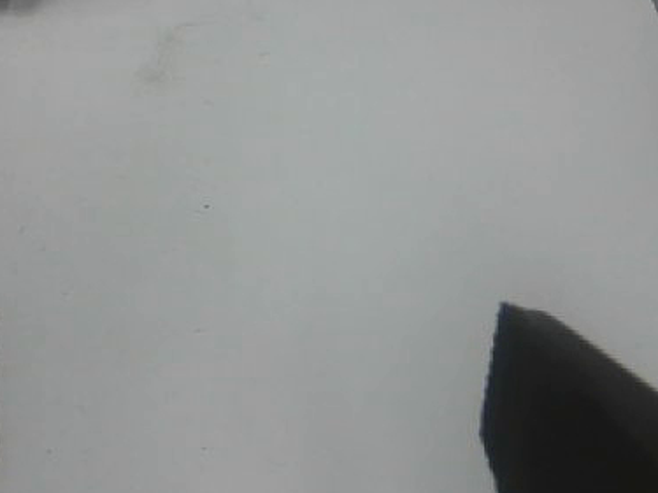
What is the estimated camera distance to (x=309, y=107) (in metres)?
0.48

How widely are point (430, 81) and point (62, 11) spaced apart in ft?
0.74

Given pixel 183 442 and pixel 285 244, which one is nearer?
pixel 183 442

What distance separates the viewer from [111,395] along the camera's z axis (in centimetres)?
37.5

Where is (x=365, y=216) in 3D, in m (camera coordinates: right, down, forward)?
(0.018, -0.015, 0.446)

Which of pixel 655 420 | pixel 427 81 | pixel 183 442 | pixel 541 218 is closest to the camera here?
pixel 655 420

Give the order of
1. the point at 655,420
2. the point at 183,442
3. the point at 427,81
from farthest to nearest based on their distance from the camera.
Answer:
1. the point at 427,81
2. the point at 183,442
3. the point at 655,420

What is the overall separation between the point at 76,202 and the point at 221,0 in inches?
6.93

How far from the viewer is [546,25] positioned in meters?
0.55

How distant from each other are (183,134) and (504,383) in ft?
1.20

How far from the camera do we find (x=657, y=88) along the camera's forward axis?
20.91 inches

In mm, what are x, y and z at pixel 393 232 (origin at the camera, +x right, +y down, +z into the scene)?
(32, -7, 443)

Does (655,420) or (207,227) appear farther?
(207,227)

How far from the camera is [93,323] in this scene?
0.39m

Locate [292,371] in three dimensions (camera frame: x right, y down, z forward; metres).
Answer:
(-0.016, 0.054, 0.392)

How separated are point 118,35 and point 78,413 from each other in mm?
235

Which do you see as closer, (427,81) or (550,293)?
(550,293)

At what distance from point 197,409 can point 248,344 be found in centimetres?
3.8

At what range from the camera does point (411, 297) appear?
42.3 cm

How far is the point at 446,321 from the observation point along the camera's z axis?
16.44 inches

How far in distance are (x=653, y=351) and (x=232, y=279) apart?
0.19m

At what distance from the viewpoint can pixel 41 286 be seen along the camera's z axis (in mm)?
399

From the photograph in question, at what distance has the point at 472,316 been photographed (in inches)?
16.60
